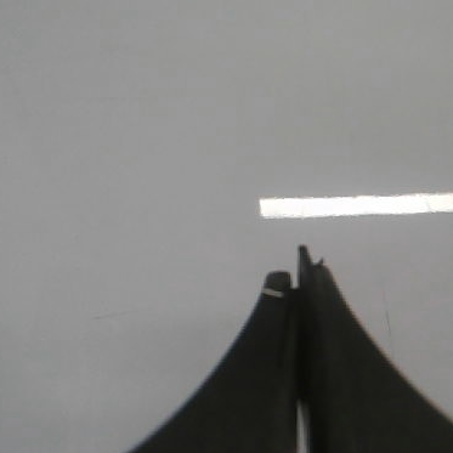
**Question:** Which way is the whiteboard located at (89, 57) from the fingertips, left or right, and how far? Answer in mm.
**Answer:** For the whiteboard located at (89, 57): 140 mm left.

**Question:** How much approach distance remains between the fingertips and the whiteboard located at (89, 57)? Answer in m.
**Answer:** Roughly 0.301 m ahead of the tips.

